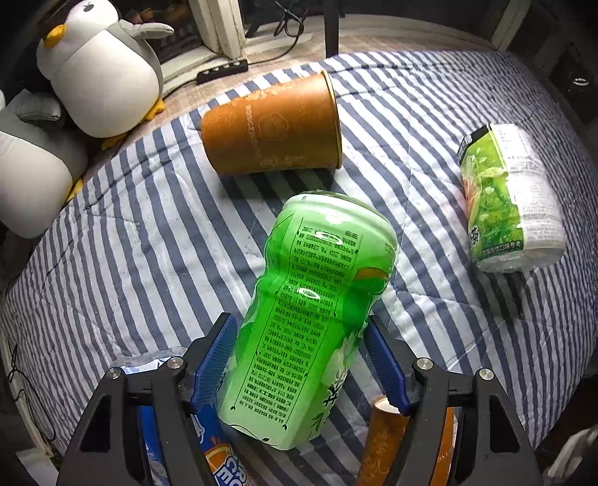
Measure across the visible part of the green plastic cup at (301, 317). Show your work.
True size ~ 5.7 cm
Edge pixels: (252, 295), (359, 343)
Apparent size = sqrt((359 - 252)**2 + (343 - 295)**2) = 117 px
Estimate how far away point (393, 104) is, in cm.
18.7
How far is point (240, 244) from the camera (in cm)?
16.2
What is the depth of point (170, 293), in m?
0.154
